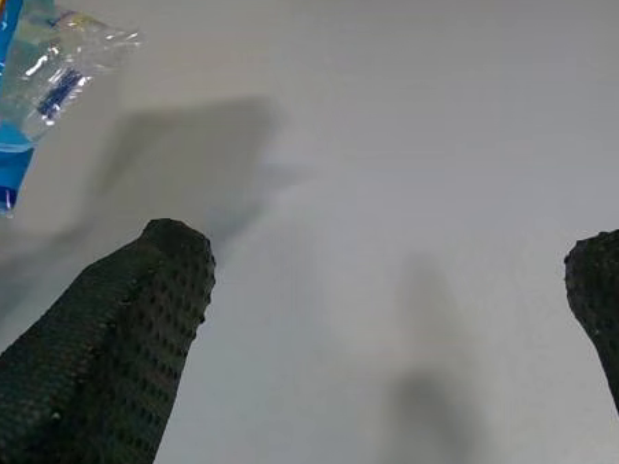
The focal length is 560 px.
Comparing the spot at (334, 140) and the spot at (313, 413), the smaller distance from the camera belongs to the spot at (313, 413).
In camera coordinates, the spot at (453, 265) has a depth of 19cm.
The camera is separated from the spot at (286, 188) by 24cm.
